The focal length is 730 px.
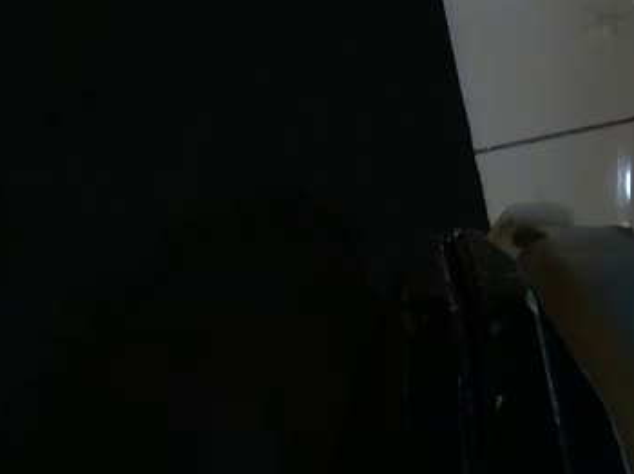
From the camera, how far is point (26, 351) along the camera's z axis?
21.02 inches

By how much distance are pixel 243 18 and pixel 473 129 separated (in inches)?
7.36

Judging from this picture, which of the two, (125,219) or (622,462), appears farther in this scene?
(125,219)

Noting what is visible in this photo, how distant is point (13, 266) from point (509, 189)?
35.8cm

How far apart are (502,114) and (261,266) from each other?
0.21 metres

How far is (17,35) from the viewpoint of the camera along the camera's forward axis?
1.699 ft

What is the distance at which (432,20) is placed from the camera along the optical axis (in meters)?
0.52

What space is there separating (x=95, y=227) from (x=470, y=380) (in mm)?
483

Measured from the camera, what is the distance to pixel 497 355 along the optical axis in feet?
0.26

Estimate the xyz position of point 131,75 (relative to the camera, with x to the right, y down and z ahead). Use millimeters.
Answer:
(-129, -115, 521)

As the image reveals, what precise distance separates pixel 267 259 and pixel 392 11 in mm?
203

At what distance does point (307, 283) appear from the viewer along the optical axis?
537mm

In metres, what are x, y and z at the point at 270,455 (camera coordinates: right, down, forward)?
(-0.031, 0.155, 0.543)

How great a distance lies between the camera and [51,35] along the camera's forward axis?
51.8cm

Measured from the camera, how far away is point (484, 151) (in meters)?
0.54

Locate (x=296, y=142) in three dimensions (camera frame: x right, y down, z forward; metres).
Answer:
(-0.014, -0.069, 0.529)

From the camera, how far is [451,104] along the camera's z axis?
53.1 cm

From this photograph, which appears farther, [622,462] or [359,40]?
[359,40]

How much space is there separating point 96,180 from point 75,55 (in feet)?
0.29

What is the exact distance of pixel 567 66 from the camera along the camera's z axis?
53.5 cm
